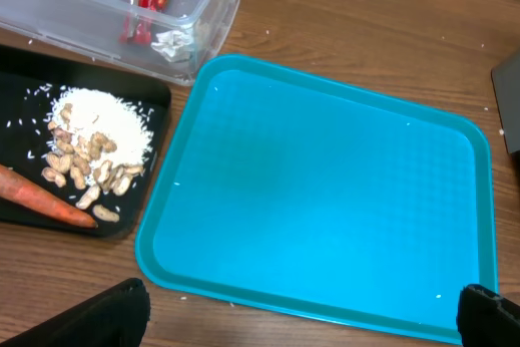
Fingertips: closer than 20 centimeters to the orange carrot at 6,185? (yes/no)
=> No
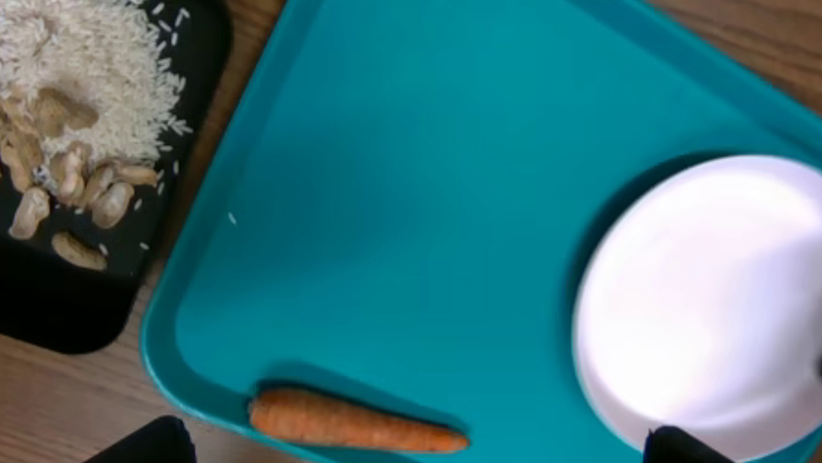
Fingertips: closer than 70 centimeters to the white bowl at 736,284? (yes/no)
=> Yes
